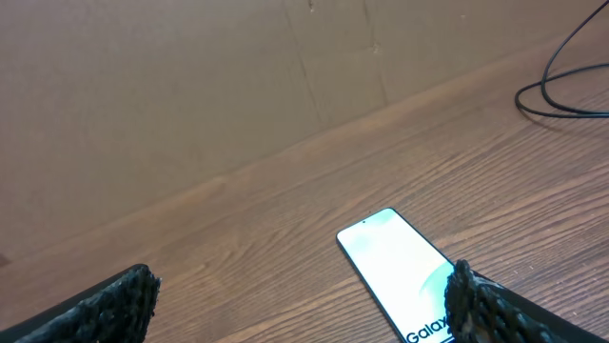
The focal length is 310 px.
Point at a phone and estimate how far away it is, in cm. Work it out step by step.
Pixel: (401, 265)
Edges: (375, 300), (444, 256)
Size in pixels = sqrt((444 - 375)^2 + (300 - 256)^2) = 82 px
Physical size: about 7.5 cm
Distance from the camera = focal length * physical size / size in pixels = 310 * 7.5 / 82 = 28.4 cm
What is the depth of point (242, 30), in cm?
53.5
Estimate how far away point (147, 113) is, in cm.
55.1
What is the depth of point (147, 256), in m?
0.459
